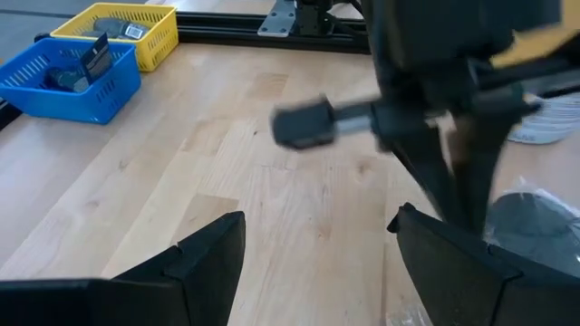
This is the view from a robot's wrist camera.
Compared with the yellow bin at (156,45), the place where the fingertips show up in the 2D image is lower.
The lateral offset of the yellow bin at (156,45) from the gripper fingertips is 21 cm left.
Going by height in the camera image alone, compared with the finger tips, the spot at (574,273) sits lower.
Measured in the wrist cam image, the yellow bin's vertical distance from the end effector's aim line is 8 cm up.
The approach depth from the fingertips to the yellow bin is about 37 cm.
